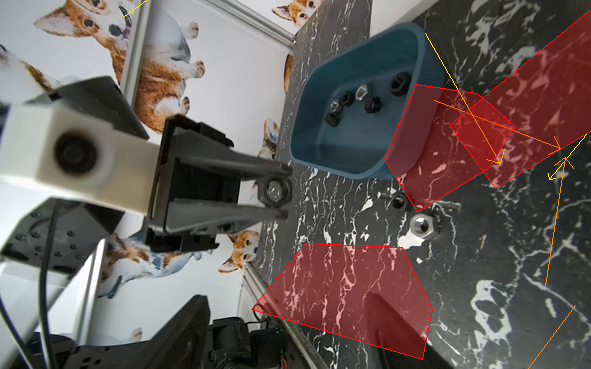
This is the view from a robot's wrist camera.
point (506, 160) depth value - 17.9 cm
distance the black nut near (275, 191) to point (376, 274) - 20.5 cm
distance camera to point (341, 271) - 32.5 cm
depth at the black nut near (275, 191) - 14.7 cm
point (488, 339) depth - 17.0 cm
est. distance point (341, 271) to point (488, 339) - 17.5 cm
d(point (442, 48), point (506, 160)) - 14.8 cm
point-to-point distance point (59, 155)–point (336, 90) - 41.4 cm
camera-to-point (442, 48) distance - 24.5 cm
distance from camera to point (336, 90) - 41.5 cm
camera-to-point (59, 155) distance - 10.3 cm
